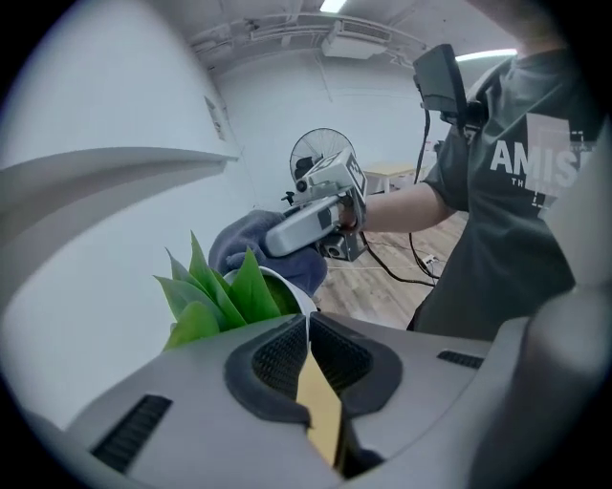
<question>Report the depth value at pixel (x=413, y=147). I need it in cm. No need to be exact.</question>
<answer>225</answer>
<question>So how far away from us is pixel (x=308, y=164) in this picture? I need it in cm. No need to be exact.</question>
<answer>211</answer>
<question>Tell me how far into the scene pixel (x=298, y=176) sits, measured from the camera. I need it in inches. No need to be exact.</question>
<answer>86</answer>
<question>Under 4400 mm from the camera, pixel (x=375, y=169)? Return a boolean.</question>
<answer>True</answer>
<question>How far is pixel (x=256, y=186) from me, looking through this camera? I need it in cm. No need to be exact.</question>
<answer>219</answer>
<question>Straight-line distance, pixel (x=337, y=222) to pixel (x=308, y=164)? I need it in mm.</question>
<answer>2296</answer>
